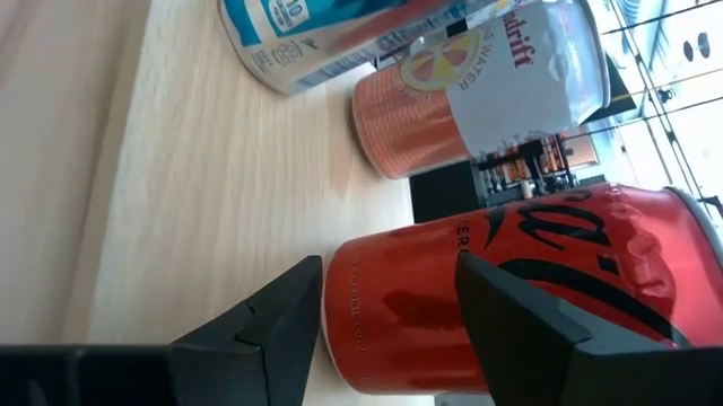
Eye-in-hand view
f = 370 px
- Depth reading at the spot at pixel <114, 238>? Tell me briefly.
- Depth: 8.8cm.
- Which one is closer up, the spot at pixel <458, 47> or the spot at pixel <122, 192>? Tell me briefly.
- The spot at pixel <122, 192>, it seems.
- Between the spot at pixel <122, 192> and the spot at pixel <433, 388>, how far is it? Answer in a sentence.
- I get 11.6cm.
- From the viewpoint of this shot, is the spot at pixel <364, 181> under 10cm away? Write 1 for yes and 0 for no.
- 0
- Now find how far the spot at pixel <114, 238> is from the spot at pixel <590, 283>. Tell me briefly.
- Around 12.5cm, point to point.
